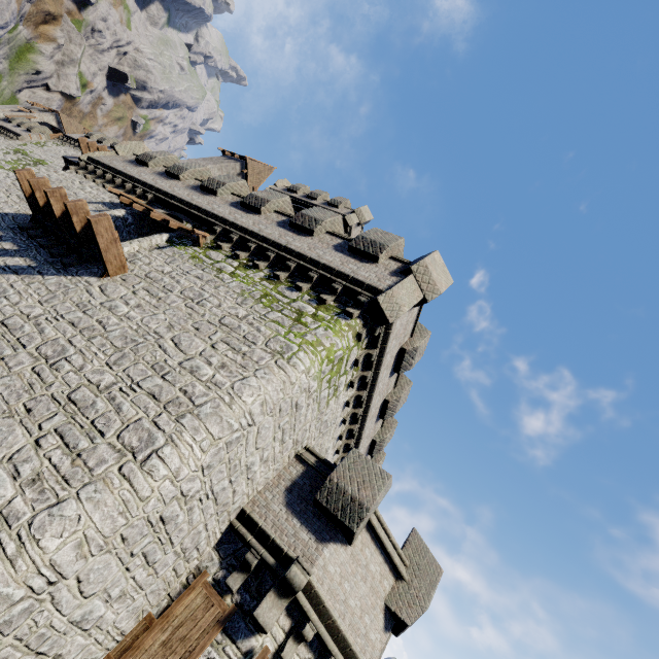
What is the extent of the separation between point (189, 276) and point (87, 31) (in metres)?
89.9

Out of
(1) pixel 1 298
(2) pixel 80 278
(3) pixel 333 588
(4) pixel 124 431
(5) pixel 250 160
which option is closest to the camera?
(4) pixel 124 431

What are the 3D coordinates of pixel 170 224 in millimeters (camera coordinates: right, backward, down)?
(-5873, -12164, -3858)

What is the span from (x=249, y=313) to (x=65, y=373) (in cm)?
433

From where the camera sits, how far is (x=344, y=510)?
8438mm

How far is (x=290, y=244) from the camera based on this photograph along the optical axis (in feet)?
40.1

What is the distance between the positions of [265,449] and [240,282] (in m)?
5.28

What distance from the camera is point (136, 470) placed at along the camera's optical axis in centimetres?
561

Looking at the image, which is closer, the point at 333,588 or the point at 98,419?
the point at 98,419

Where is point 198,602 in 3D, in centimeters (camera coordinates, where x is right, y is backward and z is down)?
(-296, -743, 617)

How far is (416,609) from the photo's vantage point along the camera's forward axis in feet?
28.9

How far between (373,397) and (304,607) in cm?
668

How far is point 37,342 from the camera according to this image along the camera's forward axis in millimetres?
7633

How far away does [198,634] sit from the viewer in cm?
702

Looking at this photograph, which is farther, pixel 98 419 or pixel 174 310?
pixel 174 310

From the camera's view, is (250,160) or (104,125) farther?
(104,125)

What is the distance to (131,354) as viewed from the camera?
7.63m

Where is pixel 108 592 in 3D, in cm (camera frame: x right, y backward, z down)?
(-387, -577, 461)

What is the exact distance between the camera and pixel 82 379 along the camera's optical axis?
22.7ft

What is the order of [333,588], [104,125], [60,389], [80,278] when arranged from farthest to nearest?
1. [104,125]
2. [80,278]
3. [333,588]
4. [60,389]

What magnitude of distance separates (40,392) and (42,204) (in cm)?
857

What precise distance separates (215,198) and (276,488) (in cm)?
1290

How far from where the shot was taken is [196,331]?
8.53 metres
